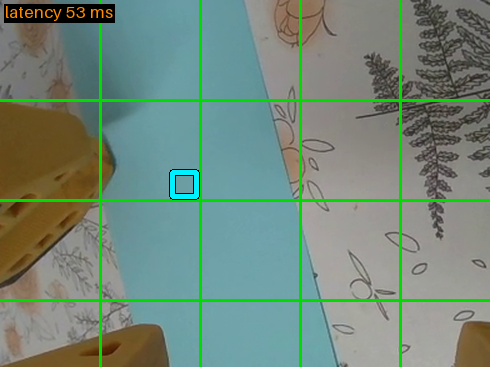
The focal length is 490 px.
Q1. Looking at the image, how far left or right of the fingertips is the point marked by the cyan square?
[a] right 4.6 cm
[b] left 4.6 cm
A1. b

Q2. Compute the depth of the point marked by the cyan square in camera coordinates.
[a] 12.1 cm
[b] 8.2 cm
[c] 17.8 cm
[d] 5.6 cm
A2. c

